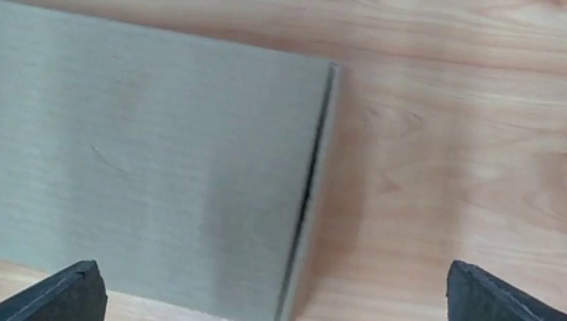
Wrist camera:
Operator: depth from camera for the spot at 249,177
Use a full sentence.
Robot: In this image, the depth of the spot at 249,177 is roughly 7 inches.
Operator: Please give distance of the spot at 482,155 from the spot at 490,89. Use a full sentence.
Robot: In the real scene, the spot at 482,155 and the spot at 490,89 are separated by 1 inch, point to point.
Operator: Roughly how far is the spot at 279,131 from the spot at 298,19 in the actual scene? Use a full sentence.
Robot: Measured point to point, the spot at 279,131 and the spot at 298,19 are 3 inches apart.
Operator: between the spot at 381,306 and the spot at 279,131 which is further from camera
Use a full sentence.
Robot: For the spot at 381,306 versus the spot at 279,131, the deeper object is the spot at 381,306.
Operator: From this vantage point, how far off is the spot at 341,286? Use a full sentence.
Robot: The distance between the lens and the spot at 341,286 is 9 inches.
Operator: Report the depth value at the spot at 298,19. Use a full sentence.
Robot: Relative to the camera, the spot at 298,19 sits at a depth of 9 inches.
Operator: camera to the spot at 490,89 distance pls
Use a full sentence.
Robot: The distance between the lens and the spot at 490,89 is 9 inches.
